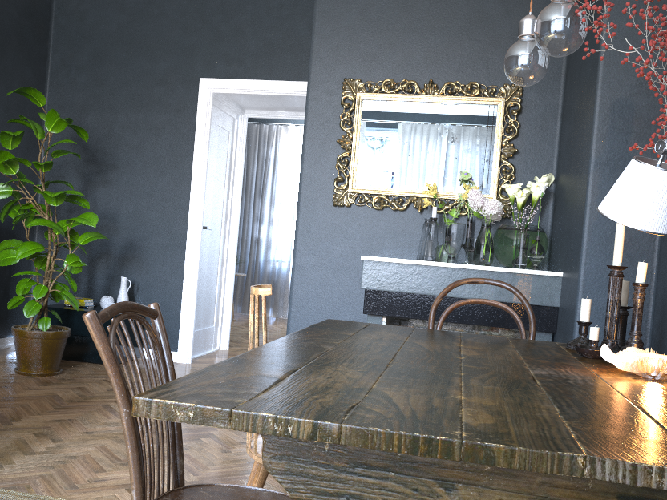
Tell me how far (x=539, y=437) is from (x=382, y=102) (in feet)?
11.3

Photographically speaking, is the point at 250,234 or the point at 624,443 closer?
the point at 624,443

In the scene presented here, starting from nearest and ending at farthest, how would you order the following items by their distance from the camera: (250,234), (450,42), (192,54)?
1. (450,42)
2. (192,54)
3. (250,234)

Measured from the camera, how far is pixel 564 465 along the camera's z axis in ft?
3.06

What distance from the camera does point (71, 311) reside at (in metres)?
5.27

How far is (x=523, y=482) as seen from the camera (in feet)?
3.64

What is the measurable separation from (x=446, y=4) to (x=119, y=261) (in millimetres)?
3253

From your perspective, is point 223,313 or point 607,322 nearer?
point 607,322

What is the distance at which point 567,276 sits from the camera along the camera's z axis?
10.9 feet

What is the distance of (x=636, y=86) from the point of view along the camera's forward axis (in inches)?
118

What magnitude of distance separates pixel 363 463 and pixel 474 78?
11.2ft

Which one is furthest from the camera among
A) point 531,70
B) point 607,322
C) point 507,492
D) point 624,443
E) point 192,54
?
point 192,54

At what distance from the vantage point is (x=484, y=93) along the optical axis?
4.16 m

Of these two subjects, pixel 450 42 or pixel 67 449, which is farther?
pixel 450 42

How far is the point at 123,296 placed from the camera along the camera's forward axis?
546 centimetres

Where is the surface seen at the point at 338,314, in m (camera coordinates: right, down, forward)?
(0.03, 0.39, 4.30)

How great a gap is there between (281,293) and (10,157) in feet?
19.5

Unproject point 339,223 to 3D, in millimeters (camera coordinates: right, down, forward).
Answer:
(36, -162, 4317)

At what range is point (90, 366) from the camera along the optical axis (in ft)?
16.8

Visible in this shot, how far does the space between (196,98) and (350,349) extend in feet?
14.2

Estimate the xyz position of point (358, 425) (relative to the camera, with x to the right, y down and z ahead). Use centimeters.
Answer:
(4, 24, 98)

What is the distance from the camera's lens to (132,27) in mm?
5807

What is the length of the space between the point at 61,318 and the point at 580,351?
13.9 feet
